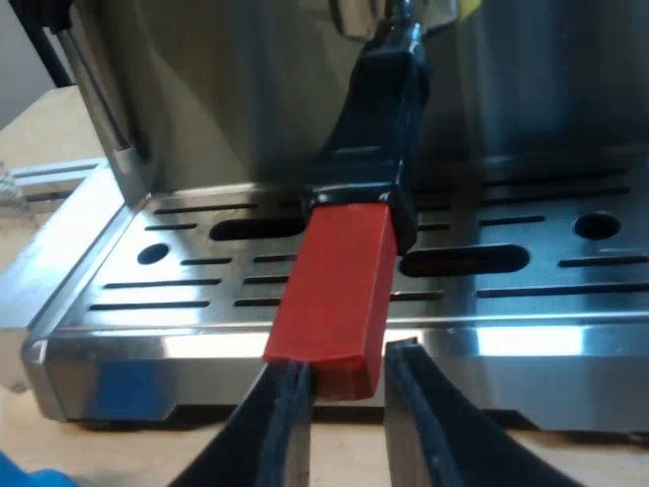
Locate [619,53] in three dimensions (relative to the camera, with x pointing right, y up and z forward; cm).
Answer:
(12.7, 9.0, 27.8)

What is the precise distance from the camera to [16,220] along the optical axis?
1.401 feet

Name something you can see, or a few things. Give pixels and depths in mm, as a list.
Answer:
- drip tray (527, 304): 242 mm
- portafilter handle (370, 132): 162 mm

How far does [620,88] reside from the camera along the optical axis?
0.288 metres

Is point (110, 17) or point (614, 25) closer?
point (614, 25)

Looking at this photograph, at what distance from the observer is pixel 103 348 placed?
28.8 cm

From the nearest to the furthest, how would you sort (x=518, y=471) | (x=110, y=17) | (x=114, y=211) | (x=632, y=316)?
(x=518, y=471)
(x=632, y=316)
(x=110, y=17)
(x=114, y=211)

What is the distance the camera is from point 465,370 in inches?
9.43

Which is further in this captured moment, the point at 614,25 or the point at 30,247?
the point at 30,247

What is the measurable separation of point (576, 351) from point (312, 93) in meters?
0.181

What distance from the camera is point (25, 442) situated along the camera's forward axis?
1.080ft

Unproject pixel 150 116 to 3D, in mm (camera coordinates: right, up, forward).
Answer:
(-103, 78, 350)

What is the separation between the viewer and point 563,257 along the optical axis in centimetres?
25.8

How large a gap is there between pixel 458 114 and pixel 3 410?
29.8cm

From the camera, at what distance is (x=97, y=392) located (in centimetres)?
29.6

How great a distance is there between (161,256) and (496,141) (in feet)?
0.611

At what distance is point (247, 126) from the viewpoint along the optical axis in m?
0.341

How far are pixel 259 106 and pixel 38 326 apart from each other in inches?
6.31
